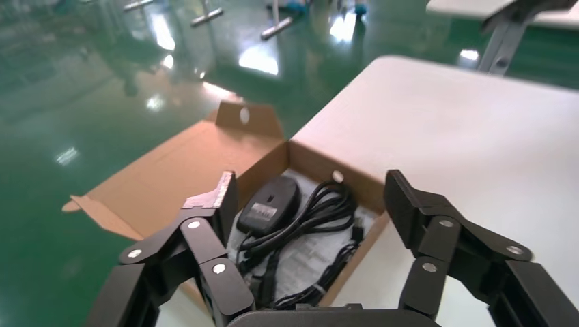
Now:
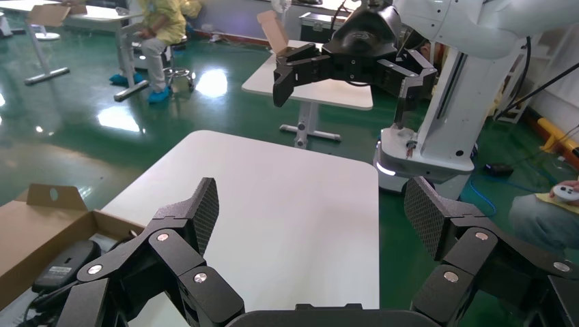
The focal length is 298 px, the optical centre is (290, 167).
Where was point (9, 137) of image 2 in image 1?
[176, 76]
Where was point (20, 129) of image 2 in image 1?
[184, 68]
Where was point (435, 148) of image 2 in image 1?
out of view
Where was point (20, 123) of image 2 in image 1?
[184, 63]
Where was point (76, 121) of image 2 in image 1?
[225, 61]
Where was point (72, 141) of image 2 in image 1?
[224, 79]
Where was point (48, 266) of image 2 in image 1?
[250, 203]
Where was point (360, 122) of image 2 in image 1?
[552, 67]
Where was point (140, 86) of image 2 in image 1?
[285, 23]
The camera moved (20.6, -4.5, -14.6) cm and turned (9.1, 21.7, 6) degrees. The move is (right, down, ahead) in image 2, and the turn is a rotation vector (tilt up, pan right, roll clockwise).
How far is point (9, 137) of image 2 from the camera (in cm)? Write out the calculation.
Match in image 1: (176, 76)
Lens distortion: small
With the camera's turn undone = (176, 76) rotated by (-9.1, -21.7, -6) degrees = (14, 131)
Parallax in y = 131 − 137 = -6 px, too small to triangulate
Depth ≈ 209.7 cm
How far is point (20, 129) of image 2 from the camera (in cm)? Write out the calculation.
Match in image 1: (184, 68)
Lens distortion: small
With the camera's turn undone = (184, 68) rotated by (-9.1, -21.7, -6) degrees = (27, 121)
Parallax in y = 121 − 129 = -8 px, too small to triangulate
Depth ≈ 219.9 cm
